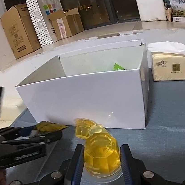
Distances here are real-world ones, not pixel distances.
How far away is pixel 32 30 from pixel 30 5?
0.646 ft

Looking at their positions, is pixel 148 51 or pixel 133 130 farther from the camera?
pixel 148 51

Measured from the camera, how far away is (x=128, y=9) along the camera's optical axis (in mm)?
884

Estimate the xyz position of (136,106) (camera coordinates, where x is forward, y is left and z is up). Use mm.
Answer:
(213, -70, -22)

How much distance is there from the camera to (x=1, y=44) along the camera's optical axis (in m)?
0.84

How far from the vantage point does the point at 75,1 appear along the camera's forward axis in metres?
0.96

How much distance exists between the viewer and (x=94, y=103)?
23.9cm

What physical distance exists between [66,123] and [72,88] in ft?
0.34

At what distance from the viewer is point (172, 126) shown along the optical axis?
0.724 feet

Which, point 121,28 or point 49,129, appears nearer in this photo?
point 49,129

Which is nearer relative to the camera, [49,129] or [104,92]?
[104,92]

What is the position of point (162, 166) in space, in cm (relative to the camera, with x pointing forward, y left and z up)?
(16.3, -10.5, -10.7)

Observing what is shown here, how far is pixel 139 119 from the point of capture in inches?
8.90

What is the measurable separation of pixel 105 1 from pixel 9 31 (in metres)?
0.74

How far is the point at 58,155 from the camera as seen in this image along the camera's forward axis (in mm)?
241

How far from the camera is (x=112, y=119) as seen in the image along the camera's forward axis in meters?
0.25

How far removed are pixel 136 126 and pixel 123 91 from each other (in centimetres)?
8.0

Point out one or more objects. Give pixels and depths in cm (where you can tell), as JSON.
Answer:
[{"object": "table", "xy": [182, 137], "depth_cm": 19.2}, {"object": "tissue pack", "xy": [174, 65], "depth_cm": 31.9}, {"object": "green packet", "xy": [118, 67]}, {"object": "yellow jelly cup", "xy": [102, 155], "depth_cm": 9.9}, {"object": "dotted paper bag", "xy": [45, 18], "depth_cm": 82.5}]
